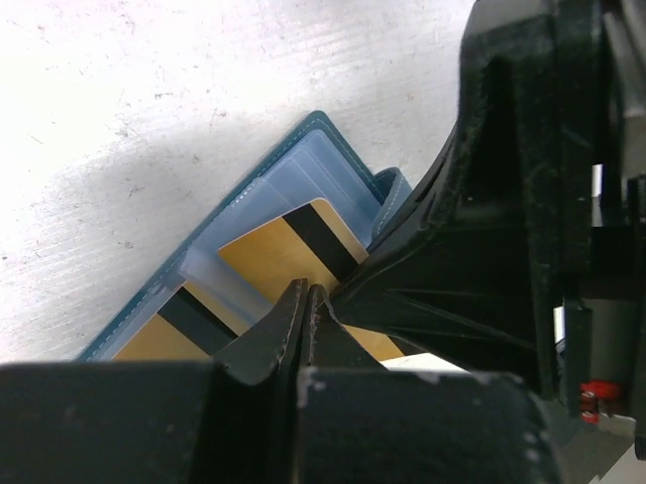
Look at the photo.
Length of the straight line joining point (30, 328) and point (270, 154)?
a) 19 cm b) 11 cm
b

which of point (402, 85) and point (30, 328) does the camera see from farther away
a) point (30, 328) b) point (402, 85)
b

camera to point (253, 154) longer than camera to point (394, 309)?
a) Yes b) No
a

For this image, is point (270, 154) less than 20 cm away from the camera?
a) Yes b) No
a

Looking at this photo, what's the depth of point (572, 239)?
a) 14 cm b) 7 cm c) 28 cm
b

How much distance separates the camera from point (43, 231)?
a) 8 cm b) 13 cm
b

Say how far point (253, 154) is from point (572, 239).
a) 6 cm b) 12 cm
b

